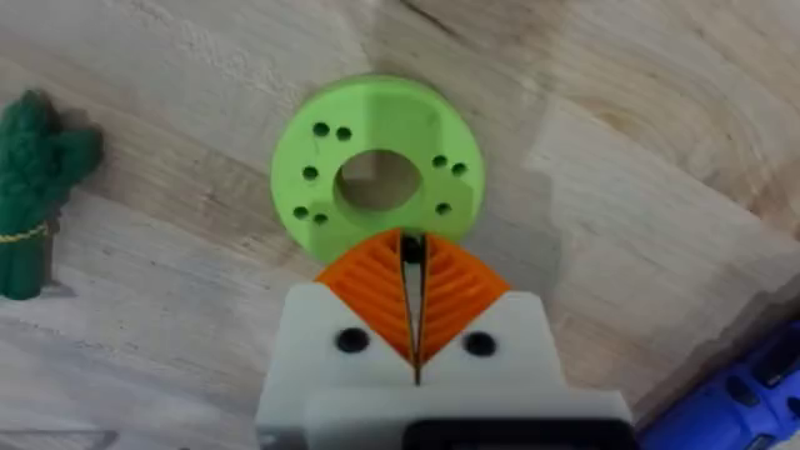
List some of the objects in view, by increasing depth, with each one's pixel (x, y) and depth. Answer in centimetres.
- green broccoli toy: [40, 161], 17.3 cm
- green ring with holes: [349, 118], 17.4 cm
- blue toy car: [753, 403], 24.4 cm

